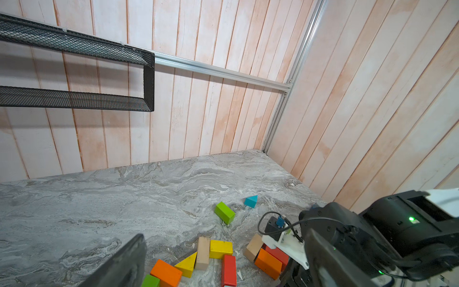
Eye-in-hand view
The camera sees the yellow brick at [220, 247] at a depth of 393 mm.
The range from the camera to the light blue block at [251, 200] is 558 mm.
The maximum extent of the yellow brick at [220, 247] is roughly 56 mm.
